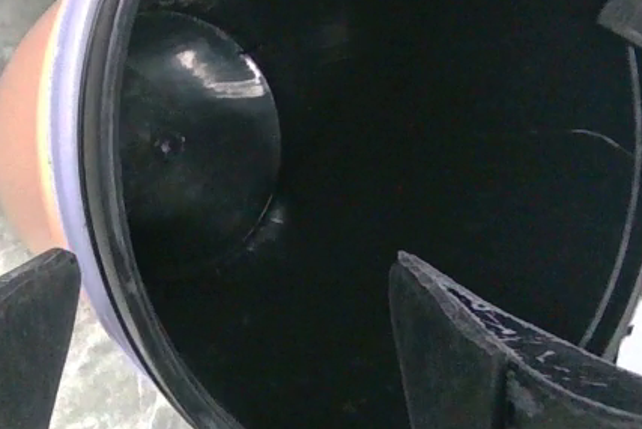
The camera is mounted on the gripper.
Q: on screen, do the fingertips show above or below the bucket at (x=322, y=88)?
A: below
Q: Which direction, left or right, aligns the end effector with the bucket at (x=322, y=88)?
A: right
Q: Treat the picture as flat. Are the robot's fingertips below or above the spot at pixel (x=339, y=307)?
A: above
